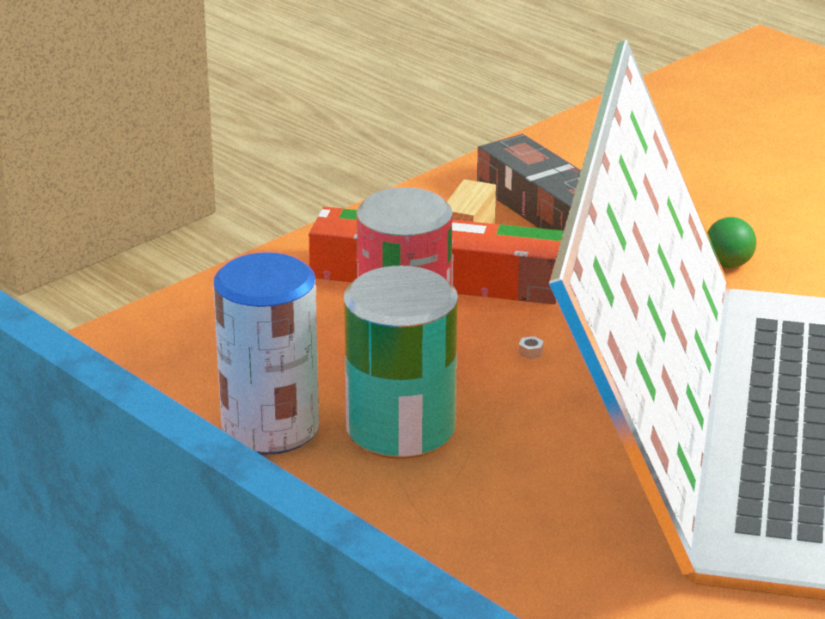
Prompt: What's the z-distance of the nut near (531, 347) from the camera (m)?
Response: 1.4 metres.

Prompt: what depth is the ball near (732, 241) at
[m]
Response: 1.5 metres.

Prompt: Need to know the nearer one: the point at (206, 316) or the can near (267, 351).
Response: The can near (267, 351).

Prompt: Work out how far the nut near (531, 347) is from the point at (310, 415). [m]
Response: 0.2 metres.

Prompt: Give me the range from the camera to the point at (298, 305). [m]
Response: 1.3 metres.

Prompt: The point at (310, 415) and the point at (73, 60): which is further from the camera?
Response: The point at (73, 60).

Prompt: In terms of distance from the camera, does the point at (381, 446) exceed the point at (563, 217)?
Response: No.

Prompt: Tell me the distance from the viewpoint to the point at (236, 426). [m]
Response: 1.3 metres.

